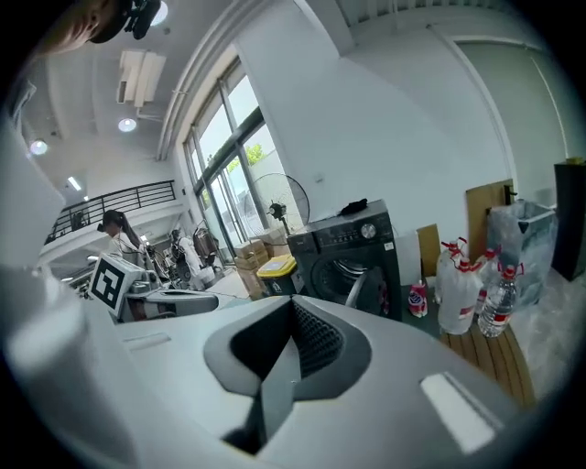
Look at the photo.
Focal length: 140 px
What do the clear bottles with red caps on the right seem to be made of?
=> Clear plastic
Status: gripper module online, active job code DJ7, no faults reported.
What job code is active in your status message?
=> The active job code is DJ7.
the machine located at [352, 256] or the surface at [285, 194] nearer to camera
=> The machine located at [352, 256] sits closer.
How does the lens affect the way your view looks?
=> The wide fisheye lens bends straight lines and leaves the corners dark.
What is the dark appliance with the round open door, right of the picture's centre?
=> A front-loading washing machine
